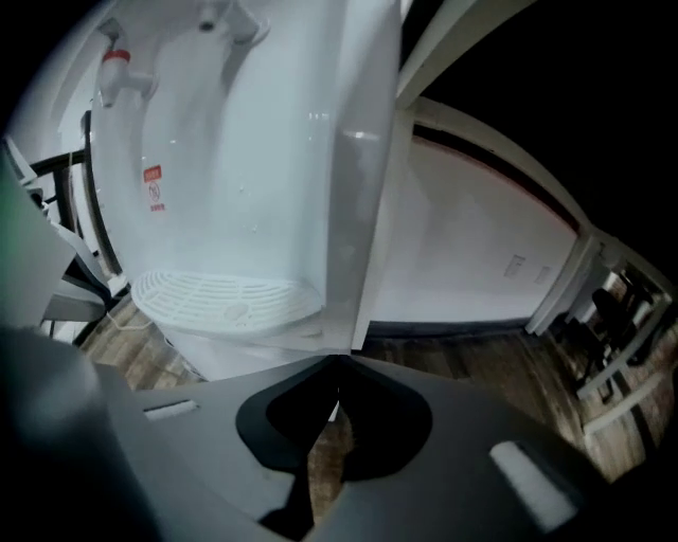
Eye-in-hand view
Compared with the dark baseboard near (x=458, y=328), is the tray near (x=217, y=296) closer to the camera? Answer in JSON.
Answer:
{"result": true}
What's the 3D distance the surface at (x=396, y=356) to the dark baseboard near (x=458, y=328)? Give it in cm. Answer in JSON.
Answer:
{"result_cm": 29.4}
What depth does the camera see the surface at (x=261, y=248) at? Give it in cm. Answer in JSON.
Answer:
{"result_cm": 12.5}
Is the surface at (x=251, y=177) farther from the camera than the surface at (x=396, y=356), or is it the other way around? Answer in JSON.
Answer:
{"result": "surface at (x=396, y=356)"}
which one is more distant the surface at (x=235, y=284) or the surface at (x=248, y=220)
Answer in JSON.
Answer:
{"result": "surface at (x=235, y=284)"}
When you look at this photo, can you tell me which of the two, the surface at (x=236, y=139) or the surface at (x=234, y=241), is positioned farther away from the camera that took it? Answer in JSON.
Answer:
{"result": "surface at (x=234, y=241)"}
